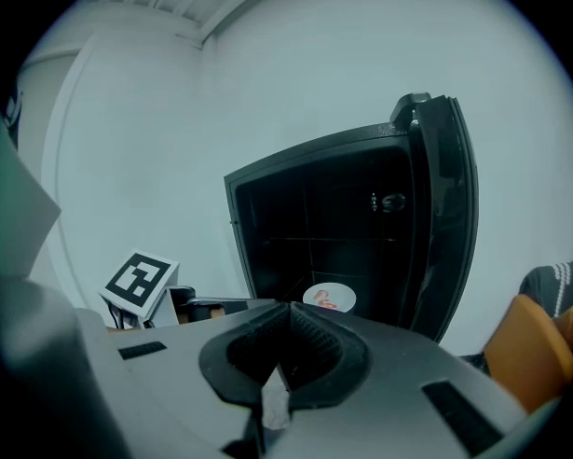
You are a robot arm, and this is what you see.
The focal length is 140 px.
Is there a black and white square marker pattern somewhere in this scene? Yes, on the left.
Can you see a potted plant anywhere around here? No, there is no potted plant in view.
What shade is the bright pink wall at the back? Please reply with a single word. White
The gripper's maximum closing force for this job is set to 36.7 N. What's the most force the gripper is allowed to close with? The gripper may close with at most 36.7 N of force.
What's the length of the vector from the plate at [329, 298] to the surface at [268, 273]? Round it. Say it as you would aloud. twenty centimetres
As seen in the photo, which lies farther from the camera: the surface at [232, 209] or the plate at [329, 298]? the plate at [329, 298]
